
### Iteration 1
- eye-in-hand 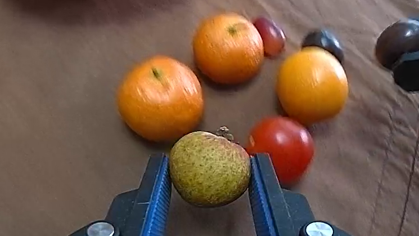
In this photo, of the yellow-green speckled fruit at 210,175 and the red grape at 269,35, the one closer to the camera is the yellow-green speckled fruit.

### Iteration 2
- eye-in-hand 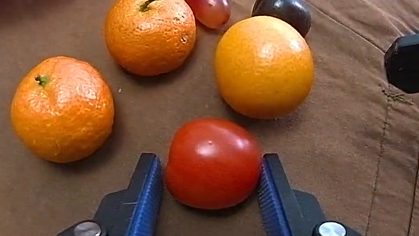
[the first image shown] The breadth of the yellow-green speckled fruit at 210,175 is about 0.027 m.
